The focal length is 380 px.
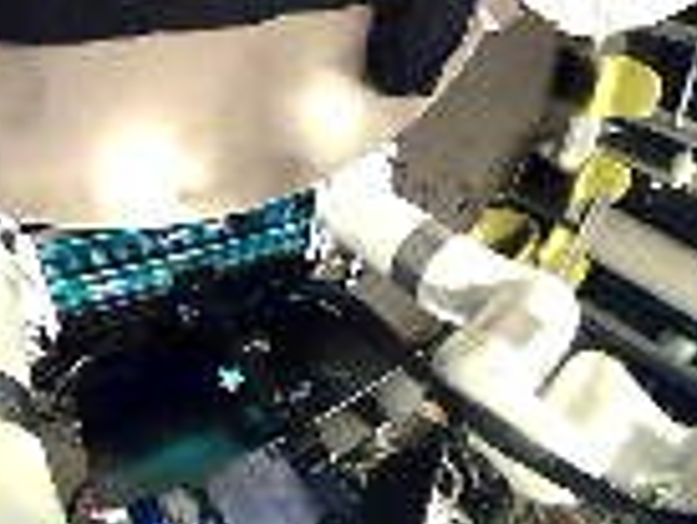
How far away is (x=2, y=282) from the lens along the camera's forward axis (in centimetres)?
25.4

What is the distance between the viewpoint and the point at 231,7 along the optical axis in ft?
0.679

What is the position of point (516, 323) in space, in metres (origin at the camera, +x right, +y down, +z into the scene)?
(0.153, 0.063, 0.357)

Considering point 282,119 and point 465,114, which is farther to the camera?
point 465,114

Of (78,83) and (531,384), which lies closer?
(78,83)

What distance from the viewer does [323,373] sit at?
0.451m

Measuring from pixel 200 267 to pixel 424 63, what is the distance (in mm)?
335

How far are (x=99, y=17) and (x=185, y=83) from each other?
80 millimetres

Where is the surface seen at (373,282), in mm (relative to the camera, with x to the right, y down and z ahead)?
(148, 122, 2328)

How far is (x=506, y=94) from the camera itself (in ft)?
7.117

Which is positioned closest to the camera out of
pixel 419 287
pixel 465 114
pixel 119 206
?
pixel 119 206

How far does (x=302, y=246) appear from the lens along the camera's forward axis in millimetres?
542

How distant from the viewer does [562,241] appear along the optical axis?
11.262 ft

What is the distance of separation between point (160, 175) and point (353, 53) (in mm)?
205

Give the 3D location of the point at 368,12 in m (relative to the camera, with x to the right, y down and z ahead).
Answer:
(0.025, -0.221, 0.300)

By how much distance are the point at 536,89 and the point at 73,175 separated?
2949 mm

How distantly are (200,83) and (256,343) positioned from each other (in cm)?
26.1

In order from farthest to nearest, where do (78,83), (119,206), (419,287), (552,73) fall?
(552,73), (419,287), (119,206), (78,83)

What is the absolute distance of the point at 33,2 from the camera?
13.0 centimetres

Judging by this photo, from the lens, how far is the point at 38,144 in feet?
0.628

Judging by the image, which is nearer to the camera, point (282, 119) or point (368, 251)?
point (282, 119)

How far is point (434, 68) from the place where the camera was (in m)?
0.370

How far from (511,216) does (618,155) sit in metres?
1.832
